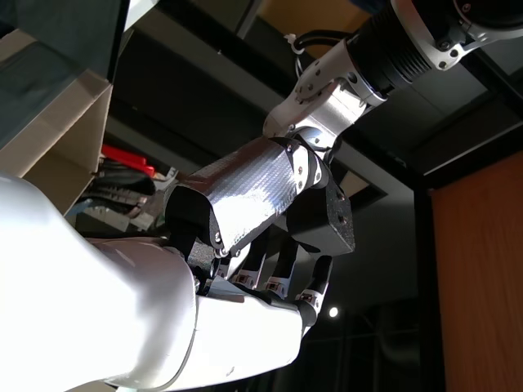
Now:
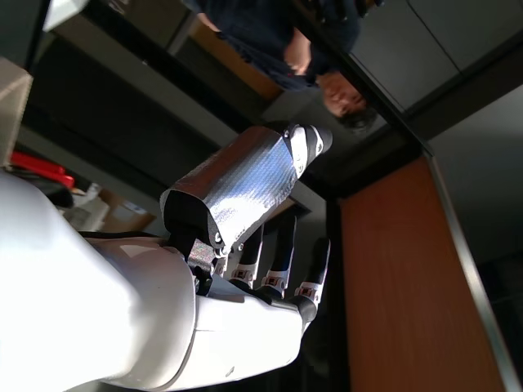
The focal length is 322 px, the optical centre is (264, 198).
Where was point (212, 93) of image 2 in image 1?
[287, 79]
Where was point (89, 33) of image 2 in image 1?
[163, 23]
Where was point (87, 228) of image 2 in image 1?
hidden
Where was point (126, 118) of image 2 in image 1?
[199, 103]
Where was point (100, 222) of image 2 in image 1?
hidden
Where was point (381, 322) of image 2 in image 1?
[488, 340]
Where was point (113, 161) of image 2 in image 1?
[189, 146]
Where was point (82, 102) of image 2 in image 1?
[160, 91]
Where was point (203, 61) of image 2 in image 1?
[273, 40]
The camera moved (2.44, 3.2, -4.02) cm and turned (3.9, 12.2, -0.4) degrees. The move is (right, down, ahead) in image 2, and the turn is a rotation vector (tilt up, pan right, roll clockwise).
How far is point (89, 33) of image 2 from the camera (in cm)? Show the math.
In image 1: (163, 23)
Lens distortion: small
With the camera's turn undone = (163, 23) rotated by (-3.9, -12.2, 0.4) degrees = (88, 35)
Shift in y = 35 - 33 = 2 px, too small to triangulate
Depth by eye: about 171.5 cm
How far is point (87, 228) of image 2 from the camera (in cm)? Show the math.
In image 1: hidden, so can't triangulate
Depth by eye: about 307.2 cm
